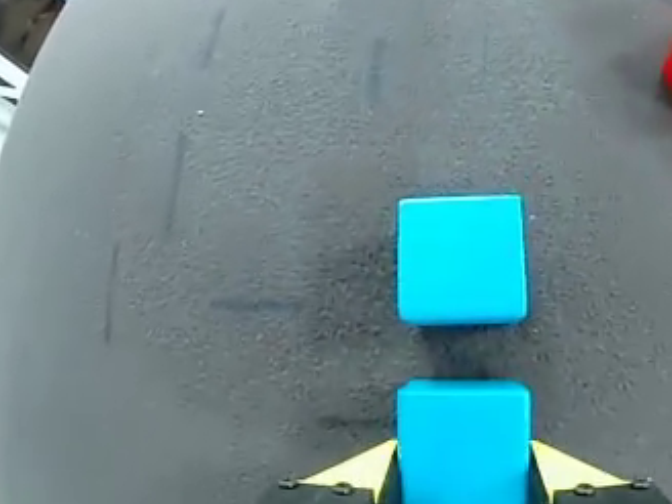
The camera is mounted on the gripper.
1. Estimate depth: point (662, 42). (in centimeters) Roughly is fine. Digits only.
12
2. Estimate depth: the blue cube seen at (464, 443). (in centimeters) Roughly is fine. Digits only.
9
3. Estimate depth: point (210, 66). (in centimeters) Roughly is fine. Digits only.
18
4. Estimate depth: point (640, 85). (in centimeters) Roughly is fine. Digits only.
12
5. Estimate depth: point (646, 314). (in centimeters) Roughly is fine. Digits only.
10
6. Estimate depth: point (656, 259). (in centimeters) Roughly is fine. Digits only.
11
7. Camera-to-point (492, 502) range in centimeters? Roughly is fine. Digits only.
9
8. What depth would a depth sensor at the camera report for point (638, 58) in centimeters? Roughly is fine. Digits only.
12
